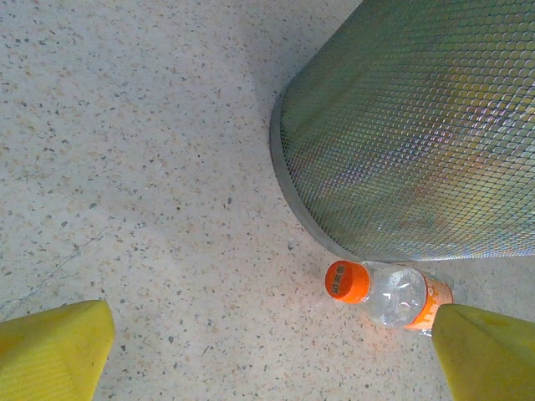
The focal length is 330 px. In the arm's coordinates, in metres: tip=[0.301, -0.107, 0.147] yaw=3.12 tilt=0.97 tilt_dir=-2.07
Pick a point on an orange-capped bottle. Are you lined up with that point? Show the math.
Orange-capped bottle: at (384, 292)
Where the gripper would land if lowered vertically: (149, 318)
Gap right in the image ≈ 0.168 m
Gap up in the image ≈ 0.021 m
Image right, in the arm's axes = (cos(yaw), sin(yaw)) = (cos(3.12), sin(3.12)) = (-1.000, 0.022)
Image up, in the arm's axes = (-sin(yaw), cos(yaw)) = (-0.022, -1.000)
Move = gap right × image right + gap up × image up = 0.168 × (-1.000, 0.022) + 0.021 × (-0.022, -1.000) = (-0.168, -0.017) m
New position = tip + move = (0.301, -0.107) + (-0.168, -0.017) = (0.133, -0.124) m
Length of the move = √((-0.168)² + (-0.017)²) = 0.169 m
Lined up (within 0.02 m)? 0.169 ≥ 0.02, so no
